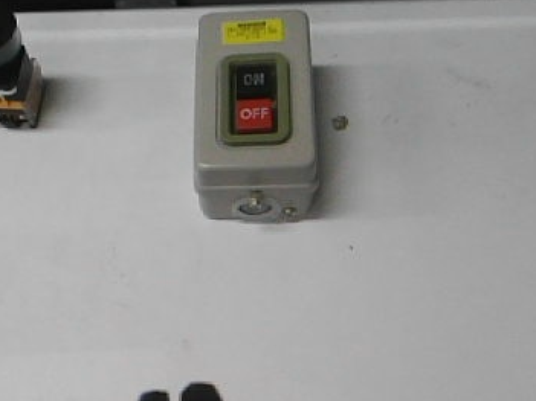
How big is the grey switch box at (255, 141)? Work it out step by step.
True span ≈ 10.8 cm
Edges: (255, 11), (255, 220)
Span in the image = 220 - 11 = 209 px
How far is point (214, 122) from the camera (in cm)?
35.8
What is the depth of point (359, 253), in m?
0.373
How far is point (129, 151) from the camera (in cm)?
41.5
